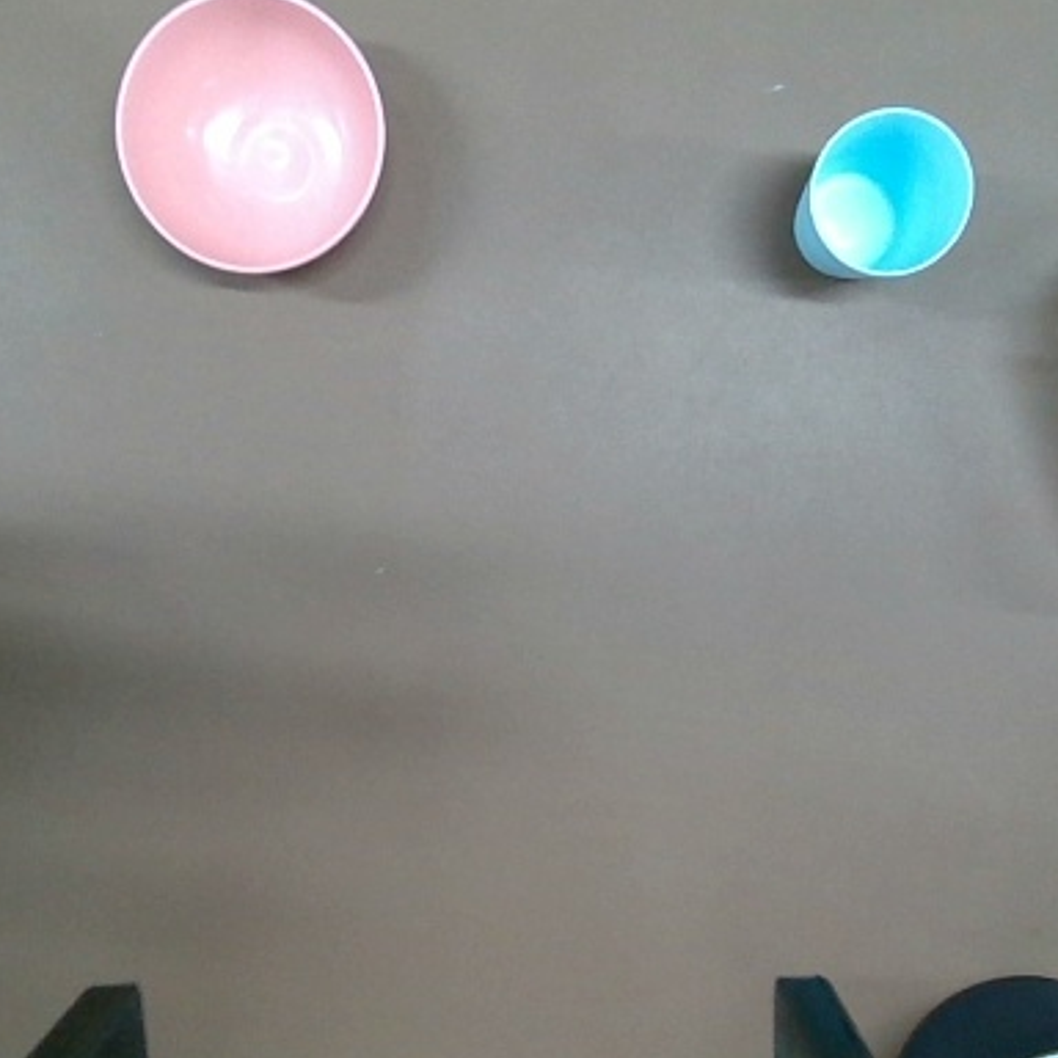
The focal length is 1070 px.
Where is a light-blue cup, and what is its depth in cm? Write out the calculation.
Position in the image: (888, 199)
Endpoints: (884, 108), (884, 276)
Size in pixels = 276 - 108 = 168 px
Actual size ≈ 8.1 cm
Depth = focal length · actual size / size in pixels = 1070 · 8.1 / 168 = 51.6 cm
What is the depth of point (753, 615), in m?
0.611
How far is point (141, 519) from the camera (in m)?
0.609
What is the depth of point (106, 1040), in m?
0.134
